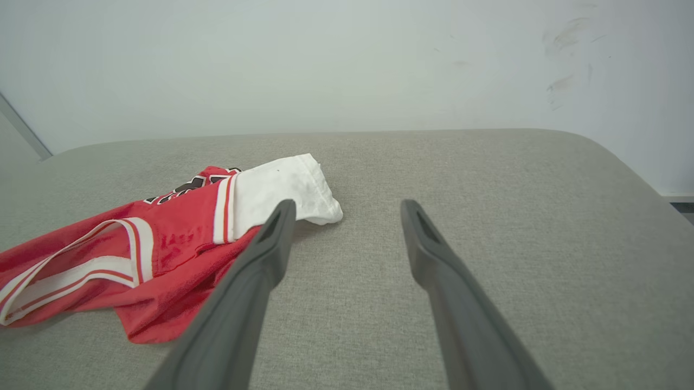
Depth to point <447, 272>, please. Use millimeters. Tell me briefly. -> Point <447, 272> has a depth from the camera of 74 mm.
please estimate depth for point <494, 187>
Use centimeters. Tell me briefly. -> Measured from the camera, point <494, 187> is 31.4 cm away.
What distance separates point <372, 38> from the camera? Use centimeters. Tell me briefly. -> From where the picture was taken, point <372, 38> is about 51.7 cm away.
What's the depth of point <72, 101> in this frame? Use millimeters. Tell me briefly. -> Point <72, 101> sits 687 mm from the camera.
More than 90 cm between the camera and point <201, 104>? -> no
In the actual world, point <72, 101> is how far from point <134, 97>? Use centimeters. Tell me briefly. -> From point <72, 101> to point <134, 97> it is 21.2 cm.
